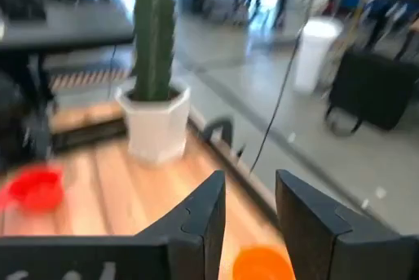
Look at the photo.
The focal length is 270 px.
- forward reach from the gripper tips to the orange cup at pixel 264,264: 194 millimetres
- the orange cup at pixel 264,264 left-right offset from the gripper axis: right by 42 millimetres
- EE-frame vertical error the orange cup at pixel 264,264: down by 253 millimetres
